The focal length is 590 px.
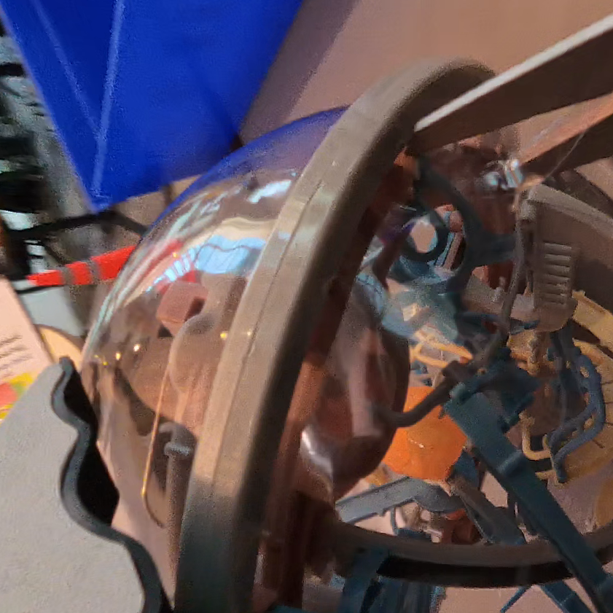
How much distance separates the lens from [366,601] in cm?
9.1

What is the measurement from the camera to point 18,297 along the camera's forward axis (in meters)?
0.431

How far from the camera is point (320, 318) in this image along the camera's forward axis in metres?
0.093

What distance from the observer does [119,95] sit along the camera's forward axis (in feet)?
1.156

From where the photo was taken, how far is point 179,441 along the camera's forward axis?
0.108 metres

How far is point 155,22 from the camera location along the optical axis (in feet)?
1.010

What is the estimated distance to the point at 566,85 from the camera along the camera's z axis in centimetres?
8.4

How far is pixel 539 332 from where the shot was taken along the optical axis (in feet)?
0.367

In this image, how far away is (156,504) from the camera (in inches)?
4.45
